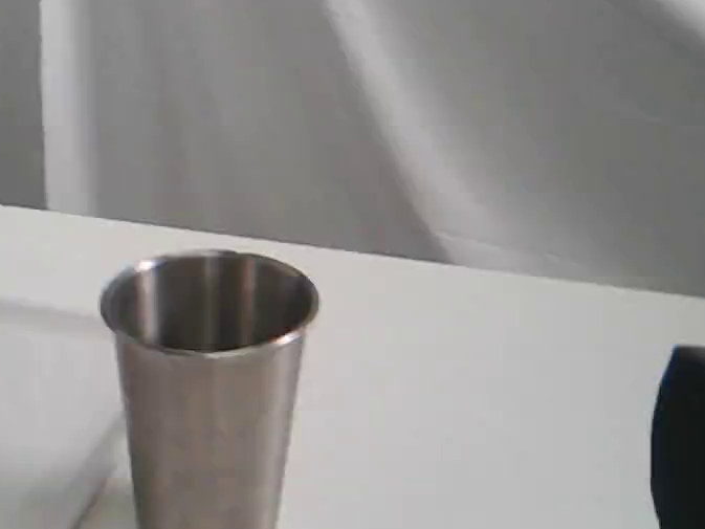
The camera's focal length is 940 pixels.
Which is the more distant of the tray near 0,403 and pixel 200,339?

the tray near 0,403

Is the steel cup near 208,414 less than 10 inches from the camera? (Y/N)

N

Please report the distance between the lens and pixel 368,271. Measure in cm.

about 68.7 centimeters

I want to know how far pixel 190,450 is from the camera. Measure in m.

about 0.360 meters

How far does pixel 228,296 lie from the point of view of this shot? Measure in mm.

about 412 millimeters

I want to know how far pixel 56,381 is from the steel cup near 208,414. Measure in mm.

about 200 millimeters

